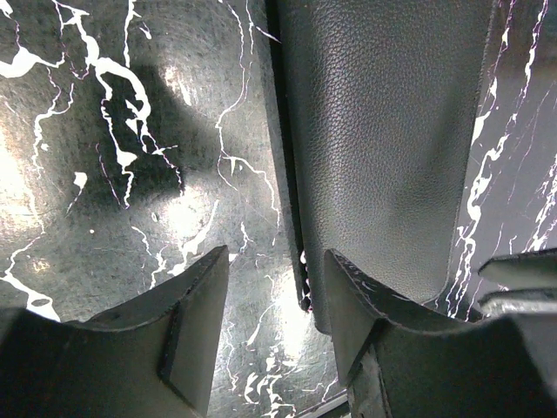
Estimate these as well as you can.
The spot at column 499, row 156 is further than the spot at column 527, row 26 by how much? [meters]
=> The distance from the camera to the spot at column 499, row 156 exceeds that to the spot at column 527, row 26 by 0.051 metres.
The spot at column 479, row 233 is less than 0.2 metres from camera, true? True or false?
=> False.
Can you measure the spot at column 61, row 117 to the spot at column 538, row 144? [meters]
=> The actual distance between the spot at column 61, row 117 and the spot at column 538, row 144 is close to 0.373 metres.
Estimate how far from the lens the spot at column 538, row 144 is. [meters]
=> From the lens, the spot at column 538, row 144 is about 0.312 metres away.
